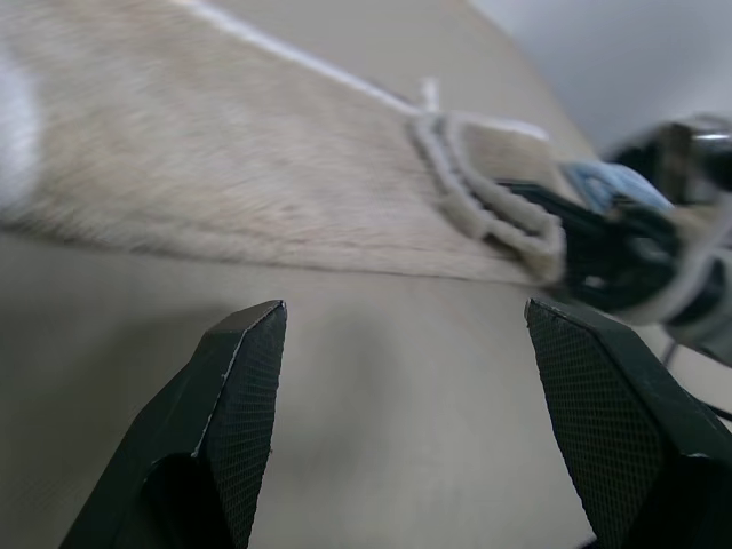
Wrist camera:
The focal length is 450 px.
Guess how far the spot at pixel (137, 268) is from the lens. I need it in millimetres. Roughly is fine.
around 107 mm
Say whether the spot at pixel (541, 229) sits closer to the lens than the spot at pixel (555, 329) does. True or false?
false
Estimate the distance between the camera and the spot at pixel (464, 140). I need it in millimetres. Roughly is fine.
around 251 mm
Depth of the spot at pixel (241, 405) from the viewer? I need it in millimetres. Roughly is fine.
around 72 mm
